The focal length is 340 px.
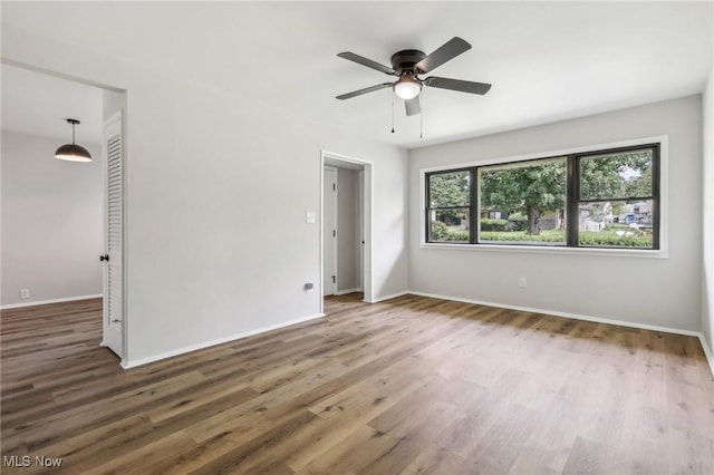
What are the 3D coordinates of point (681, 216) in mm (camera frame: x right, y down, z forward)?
(3392, -216, 3529)

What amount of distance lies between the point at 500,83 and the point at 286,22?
2.01 metres

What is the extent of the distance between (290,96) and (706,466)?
3956mm

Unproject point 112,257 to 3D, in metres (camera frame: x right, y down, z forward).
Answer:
(-2.26, 0.18, 3.11)

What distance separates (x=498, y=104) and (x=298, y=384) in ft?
11.2

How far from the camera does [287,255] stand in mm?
3936

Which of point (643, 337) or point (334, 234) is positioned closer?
point (643, 337)

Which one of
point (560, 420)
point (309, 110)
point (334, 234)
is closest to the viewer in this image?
point (560, 420)

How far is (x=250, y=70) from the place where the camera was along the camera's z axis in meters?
2.91

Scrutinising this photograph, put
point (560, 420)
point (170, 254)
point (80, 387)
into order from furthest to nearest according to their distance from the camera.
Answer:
point (170, 254) > point (80, 387) > point (560, 420)

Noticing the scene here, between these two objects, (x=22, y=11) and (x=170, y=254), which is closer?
(x=22, y=11)

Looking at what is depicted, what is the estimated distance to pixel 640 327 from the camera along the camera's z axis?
377cm

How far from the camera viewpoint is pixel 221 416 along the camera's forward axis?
206 cm

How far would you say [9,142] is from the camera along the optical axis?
4.76 m

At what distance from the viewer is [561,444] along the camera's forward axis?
5.89ft

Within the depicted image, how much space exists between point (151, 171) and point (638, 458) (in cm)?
375

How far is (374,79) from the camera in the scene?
3.07 metres

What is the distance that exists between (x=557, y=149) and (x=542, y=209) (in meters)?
0.77

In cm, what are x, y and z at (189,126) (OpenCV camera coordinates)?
(-153, -101, 308)

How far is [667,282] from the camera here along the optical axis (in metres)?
3.62

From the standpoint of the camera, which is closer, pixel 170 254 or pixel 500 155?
pixel 170 254

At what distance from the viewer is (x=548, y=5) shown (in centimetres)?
206

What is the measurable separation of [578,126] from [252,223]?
4.04 metres
